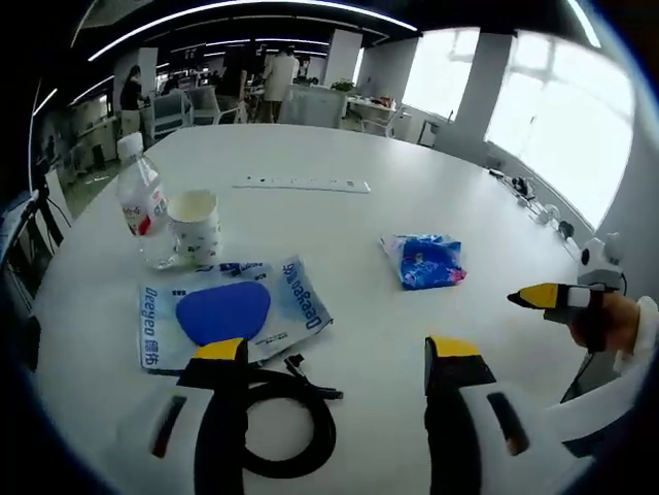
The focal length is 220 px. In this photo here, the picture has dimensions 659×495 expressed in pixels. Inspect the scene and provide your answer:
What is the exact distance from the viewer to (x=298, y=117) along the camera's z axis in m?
1.368

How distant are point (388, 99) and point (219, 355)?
3.857 m

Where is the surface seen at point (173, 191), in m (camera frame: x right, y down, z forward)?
(-0.346, -0.114, 0.357)

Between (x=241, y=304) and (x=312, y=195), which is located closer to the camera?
(x=241, y=304)

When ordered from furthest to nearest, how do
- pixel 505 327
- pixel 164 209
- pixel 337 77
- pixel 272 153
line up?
1. pixel 337 77
2. pixel 272 153
3. pixel 505 327
4. pixel 164 209

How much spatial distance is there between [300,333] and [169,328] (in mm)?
145

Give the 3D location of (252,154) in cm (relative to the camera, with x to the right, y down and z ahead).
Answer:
(-23.3, -25.3, 53.7)

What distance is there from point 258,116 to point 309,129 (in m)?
2.174

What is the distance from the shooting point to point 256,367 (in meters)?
0.172

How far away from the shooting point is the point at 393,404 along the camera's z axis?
0.169 m

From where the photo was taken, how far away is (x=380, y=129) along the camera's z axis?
8.381 feet

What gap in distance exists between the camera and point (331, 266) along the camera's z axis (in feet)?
0.961

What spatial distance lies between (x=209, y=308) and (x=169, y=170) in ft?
1.493

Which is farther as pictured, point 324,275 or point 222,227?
point 222,227

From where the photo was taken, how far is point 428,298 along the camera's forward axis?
0.281 m

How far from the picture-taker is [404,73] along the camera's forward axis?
3.303 m

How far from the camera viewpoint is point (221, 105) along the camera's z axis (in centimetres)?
190.0

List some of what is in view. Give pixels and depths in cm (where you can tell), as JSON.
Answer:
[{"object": "coiled black cable", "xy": [277, 423]}, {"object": "flat blue-and-white wipes packet", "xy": [224, 315], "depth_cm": 19.7}, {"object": "blue tissue pack", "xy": [427, 260], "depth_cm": 32.3}, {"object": "white power strip", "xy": [301, 185], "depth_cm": 44.4}, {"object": "paper cup", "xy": [195, 227], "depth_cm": 19.8}, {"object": "water bottle", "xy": [141, 209]}]
